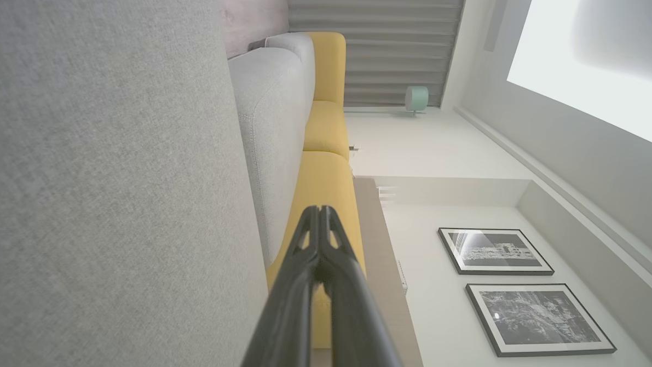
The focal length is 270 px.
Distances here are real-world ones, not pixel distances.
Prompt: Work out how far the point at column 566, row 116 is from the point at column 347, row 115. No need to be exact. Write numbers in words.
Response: two hundred twenty centimetres

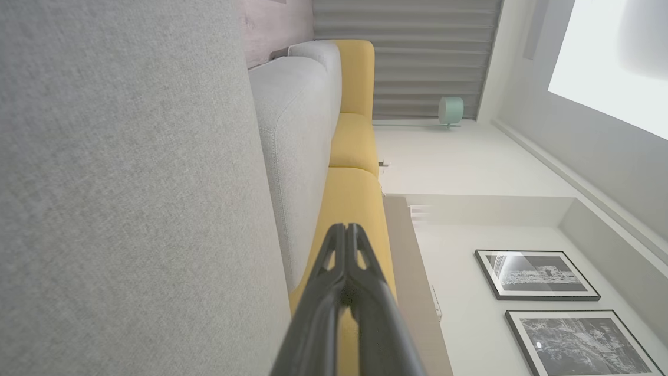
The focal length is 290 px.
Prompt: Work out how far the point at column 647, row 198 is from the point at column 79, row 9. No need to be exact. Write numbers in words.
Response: two hundred seventy-one centimetres

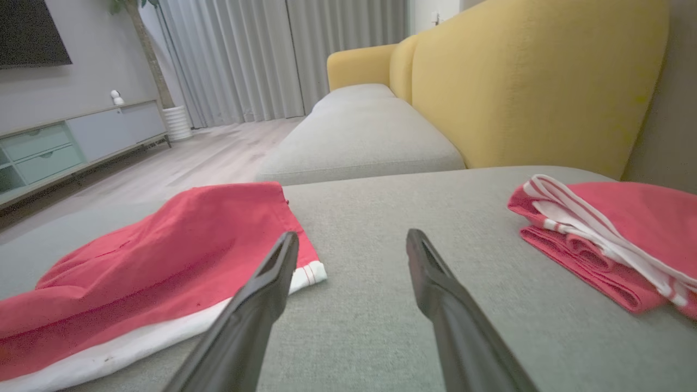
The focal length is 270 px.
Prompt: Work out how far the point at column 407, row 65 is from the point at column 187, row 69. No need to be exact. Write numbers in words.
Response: three hundred thirty-one centimetres

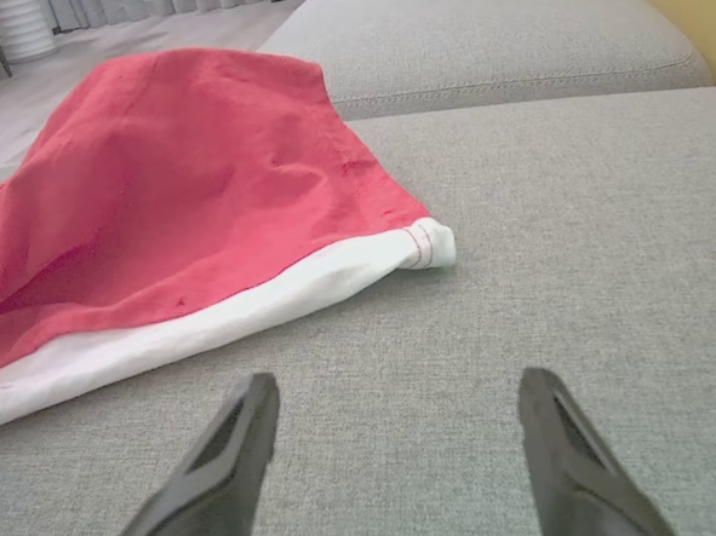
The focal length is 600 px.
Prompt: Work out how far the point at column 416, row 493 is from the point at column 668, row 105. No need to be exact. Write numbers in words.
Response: thirty-two centimetres

